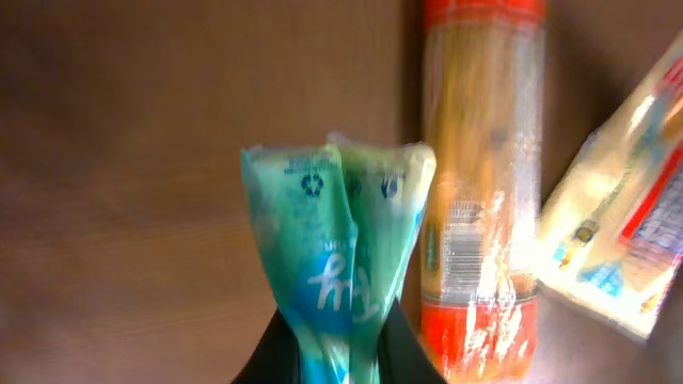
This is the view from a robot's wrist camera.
**Question:** How far forward, along the gripper's axis, is the packet at [613, 212] from the tips of the jaws, in centimetres? Just the number.
**Answer:** 16.8

**Question:** State the lateral offset of the packet at [613, 212] with respect to the gripper tips. (Unit: centimetres) Just the number. Use signs: + is right.
**Answer:** 21.5

